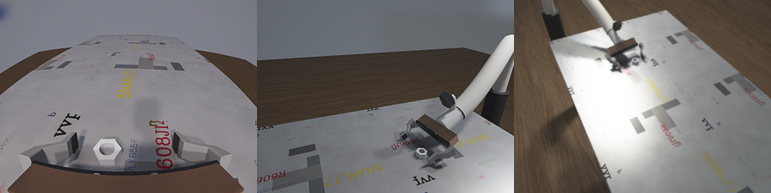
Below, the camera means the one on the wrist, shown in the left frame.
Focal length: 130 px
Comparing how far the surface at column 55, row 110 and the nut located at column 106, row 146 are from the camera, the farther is the surface at column 55, row 110.
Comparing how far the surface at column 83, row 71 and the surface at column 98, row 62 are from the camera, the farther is the surface at column 98, row 62.
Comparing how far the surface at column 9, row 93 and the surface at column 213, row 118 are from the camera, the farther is the surface at column 9, row 93.
